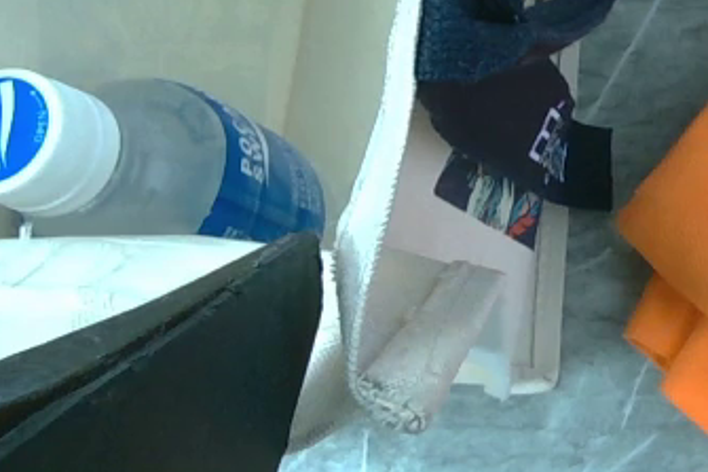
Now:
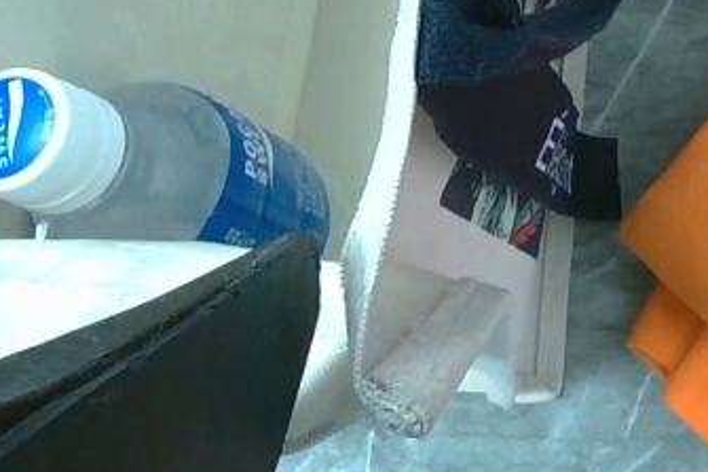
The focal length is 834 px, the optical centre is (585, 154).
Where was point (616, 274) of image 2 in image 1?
[611, 264]
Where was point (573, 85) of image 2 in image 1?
[569, 76]
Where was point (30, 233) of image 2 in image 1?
[14, 233]
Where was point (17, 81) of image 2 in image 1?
[8, 82]
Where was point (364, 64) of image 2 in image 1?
[354, 54]
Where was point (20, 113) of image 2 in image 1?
[12, 114]
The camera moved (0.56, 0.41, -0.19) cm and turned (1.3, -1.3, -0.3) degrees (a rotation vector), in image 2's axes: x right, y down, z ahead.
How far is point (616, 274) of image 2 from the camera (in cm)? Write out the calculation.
Same point in image 1: (611, 264)
Lens distortion: small
Corrected for the turn = (611, 264) rotated by (-1.3, 1.3, 0.3) degrees = (629, 284)
Shift in x = 629 - 616 = 13 px
Pixels from centre = 629 - 585 = 44 px
Depth = (focal length · move right - pixels from centre · move ahead) / shift = (834 · 0.56 - 44 · (-0.19)) / 13 = (467.04 - (-8.36)) / 13 = 475.4 / 13 = 36.6 cm
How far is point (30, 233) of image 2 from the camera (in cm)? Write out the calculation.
Same point in image 1: (14, 233)
Lens distortion: too large to triangulate
Depth by eye ≈ 21.5 cm
